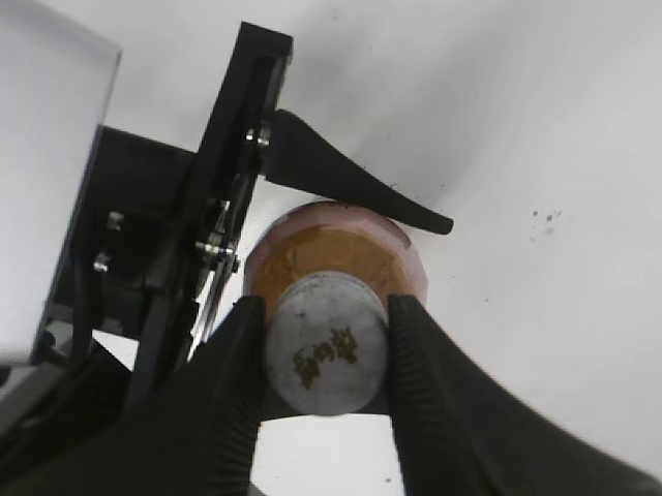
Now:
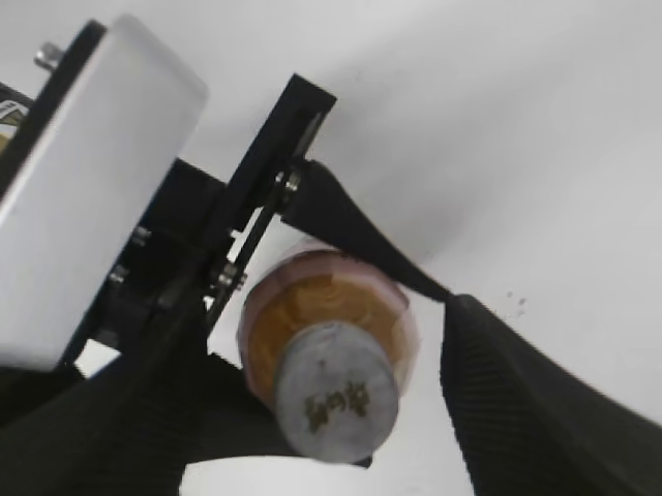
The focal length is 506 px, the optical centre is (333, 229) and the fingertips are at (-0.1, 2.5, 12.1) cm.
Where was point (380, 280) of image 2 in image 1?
[373, 222]
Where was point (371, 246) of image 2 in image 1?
[359, 189]
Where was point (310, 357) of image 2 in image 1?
[289, 312]
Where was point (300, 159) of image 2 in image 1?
[271, 111]
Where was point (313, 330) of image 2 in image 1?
[297, 284]
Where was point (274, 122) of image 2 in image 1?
[234, 75]
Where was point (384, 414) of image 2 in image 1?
[374, 356]
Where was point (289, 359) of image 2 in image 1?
[271, 318]
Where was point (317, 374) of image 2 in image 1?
[299, 328]
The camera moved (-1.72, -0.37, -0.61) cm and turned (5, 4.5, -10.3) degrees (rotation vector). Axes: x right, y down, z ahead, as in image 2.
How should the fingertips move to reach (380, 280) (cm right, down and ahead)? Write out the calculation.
Same point in image 1: (373, 222)
Lens distortion: small
Corrected for the turn = (373, 222) rotated by (-5, -4.5, 10.3) degrees = (330, 270)
Disparity in x = 330 − 380 = -50 px
Pixels from centre = 330 − 333 = -3 px
Depth = (focal length × move right − pixels from centre × move ahead) ÷ disparity = (506 × (-1.72) − (-3) × (-0.61)) ÷ (-50) = (-870.32 − 1.83) ÷ (-50) = -872.15 ÷ (-50) = 17.4 cm
Right of the camera = (x − centre x) × depth ÷ focal length = (380 − 333) × 17.4 ÷ 506 = 1.6 cm
Down from the camera = (y − centre y) × depth ÷ focal length = (280 − 229) × 17.4 ÷ 506 = 1.8 cm
From the fingertips = (right, down, depth) − fingertips = (1.6, 1.8, 17.4) − (-0.1, 2.5, 12.1) = (1.7, -0.7, 5.3) cm
Would closing now pinch that exact spot? no
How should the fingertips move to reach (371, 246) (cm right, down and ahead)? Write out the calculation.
Same point in image 1: (359, 189)
Lens distortion: small
Corrected for the turn = (359, 189) rotated by (-5, -4.5, 10.3) degrees = (322, 235)
Disparity in x = 322 − 371 = -49 px
Pixels from centre = 322 − 333 = -11 px
Depth = (focal length × move right − pixels from centre × move ahead) ÷ disparity = (506 × (-1.72) − (-11) × (-0.61)) ÷ (-49) = (-870.32 − 6.71) ÷ (-49) = -877.03 ÷ (-49) = 17.9 cm
Right of the camera = (x − centre x) × depth ÷ focal length = (371 − 333) × 17.9 ÷ 506 = 1.3 cm
Down from the camera = (y − centre y) × depth ÷ focal length = (246 − 229) × 17.9 ÷ 506 = 0.6 cm
From the fingertips = (right, down, depth) − fingertips = (1.3, 0.6, 17.9) − (-0.1, 2.5, 12.1) = (1.4, -1.9, 5.8) cm
Would closing now pinch that exact spot? no
